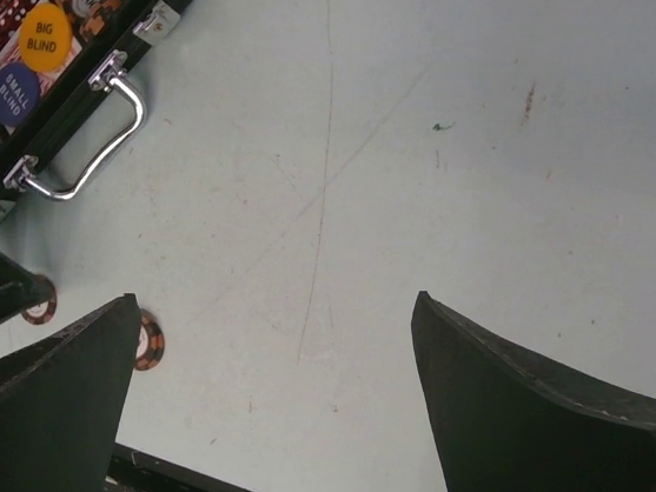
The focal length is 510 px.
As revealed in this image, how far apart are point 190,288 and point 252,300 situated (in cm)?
4.8

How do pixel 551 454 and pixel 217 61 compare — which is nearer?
pixel 551 454

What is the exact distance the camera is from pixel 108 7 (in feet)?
1.053

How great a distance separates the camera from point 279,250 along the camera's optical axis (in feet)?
1.083

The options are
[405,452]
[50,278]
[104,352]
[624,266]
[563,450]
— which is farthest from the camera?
[50,278]

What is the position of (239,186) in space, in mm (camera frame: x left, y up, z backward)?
(60, 40, -338)

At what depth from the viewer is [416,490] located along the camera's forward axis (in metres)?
0.307

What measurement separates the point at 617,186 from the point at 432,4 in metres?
0.144

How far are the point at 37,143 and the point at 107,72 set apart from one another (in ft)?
0.256

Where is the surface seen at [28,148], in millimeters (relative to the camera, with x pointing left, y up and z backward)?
(217, 71, -348)

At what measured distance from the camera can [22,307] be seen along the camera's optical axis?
35.0 centimetres

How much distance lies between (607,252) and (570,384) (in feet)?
0.721

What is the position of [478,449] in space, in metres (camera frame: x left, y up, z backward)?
(-0.030, -0.041, -0.104)

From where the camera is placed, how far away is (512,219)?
0.292 m

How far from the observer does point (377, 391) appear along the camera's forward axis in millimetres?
313

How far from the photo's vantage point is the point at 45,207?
385mm

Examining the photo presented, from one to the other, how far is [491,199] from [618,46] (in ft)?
0.325

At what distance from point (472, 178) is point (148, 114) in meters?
0.226

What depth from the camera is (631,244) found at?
277 mm

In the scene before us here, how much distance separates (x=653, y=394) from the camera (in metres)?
0.275

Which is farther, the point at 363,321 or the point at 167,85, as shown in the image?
the point at 167,85

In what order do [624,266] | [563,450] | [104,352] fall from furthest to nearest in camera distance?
[624,266], [104,352], [563,450]

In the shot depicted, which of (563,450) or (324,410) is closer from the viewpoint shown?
(563,450)
